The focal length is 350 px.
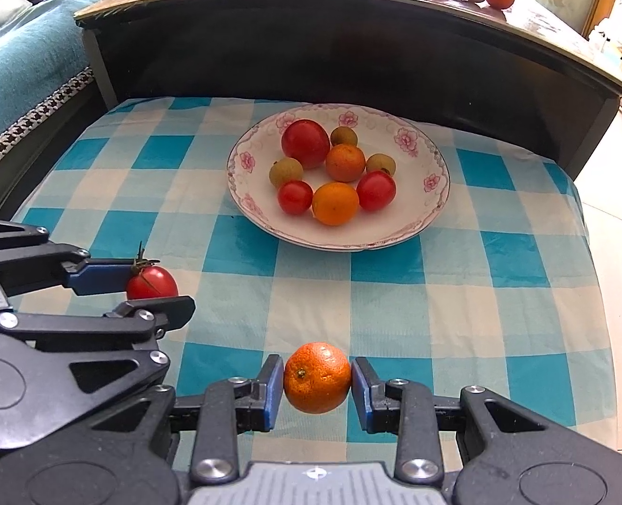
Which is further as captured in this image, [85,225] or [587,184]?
[587,184]

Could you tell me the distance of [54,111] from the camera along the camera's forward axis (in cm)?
35.1

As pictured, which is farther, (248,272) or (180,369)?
(248,272)

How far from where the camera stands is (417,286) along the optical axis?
0.242 metres

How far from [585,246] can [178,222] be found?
14.34 inches

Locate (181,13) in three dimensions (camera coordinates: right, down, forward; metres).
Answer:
(-0.137, -0.259, 0.292)

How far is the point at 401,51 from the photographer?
29.4 cm

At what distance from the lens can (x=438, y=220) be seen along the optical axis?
0.277m

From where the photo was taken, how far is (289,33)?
30.4cm

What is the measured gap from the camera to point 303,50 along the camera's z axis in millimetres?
317

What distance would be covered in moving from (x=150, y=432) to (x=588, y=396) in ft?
0.888

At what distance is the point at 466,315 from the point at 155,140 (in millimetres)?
343

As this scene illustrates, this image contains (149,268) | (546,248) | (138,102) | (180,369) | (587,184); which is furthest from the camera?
(587,184)

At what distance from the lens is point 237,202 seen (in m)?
0.245

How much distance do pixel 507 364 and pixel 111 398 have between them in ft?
0.752

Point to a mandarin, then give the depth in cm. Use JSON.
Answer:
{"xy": [318, 377], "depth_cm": 12.5}

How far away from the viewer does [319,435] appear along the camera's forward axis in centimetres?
18.6

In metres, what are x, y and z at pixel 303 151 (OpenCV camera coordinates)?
(-0.006, -0.084, 0.283)
